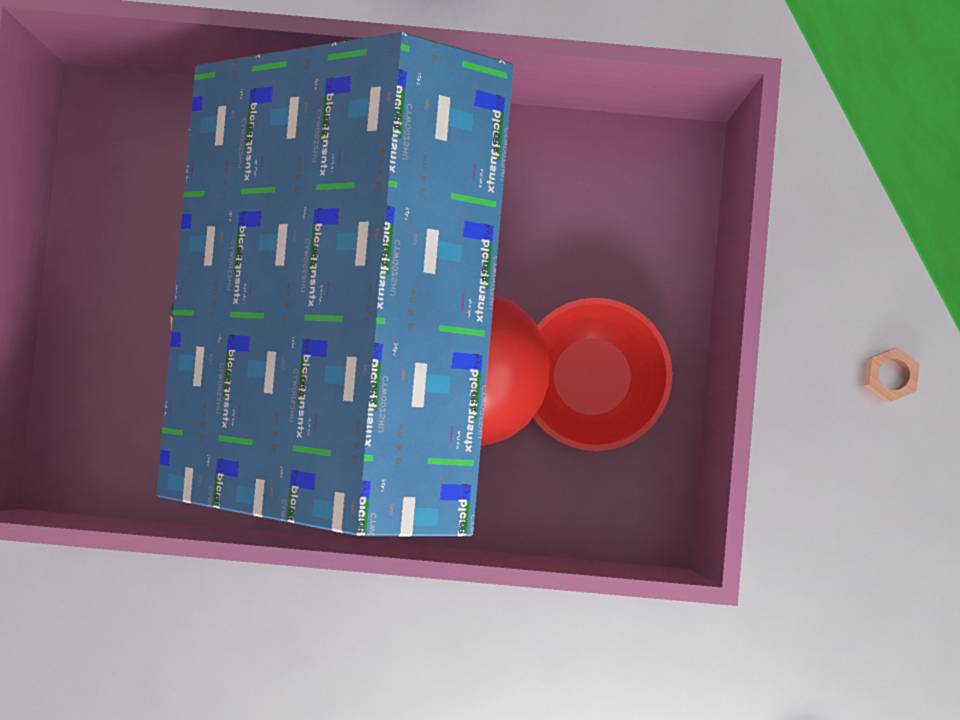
Input: How far off is the bowl at 602,374 from the nut at 908,372? In millimeters, please. A rough figure will do.
Output: 164 millimetres.
Input: Along the viewing direction, how far away is the nut at 908,372? In millimeters, please. A rough figure will do.
Output: 880 millimetres.
Input: What's the distance from my viewpoint to the box at 338,285? In millimeters, please. A rough figure will do.
Output: 683 millimetres.
